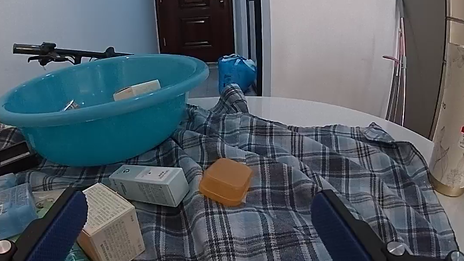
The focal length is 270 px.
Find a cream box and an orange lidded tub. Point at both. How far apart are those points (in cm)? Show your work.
Cream box: at (112, 227), depth: about 16.8 cm
Orange lidded tub: at (227, 182), depth: about 22.5 cm
Gap across the image: about 8.8 cm
Depth gap = 22.5 - 16.8 = 5.7 cm
Total distance = sqrt(gap across the image^2 + depth gap^2) = sqrt(8.8^2 + 5.7^2) = 10.5 cm
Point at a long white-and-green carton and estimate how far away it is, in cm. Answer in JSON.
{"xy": [151, 185], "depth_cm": 23.4}
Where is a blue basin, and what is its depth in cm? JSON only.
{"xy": [99, 119], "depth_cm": 27.2}
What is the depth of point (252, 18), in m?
2.702
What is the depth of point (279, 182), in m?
0.259
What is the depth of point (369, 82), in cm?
149.8
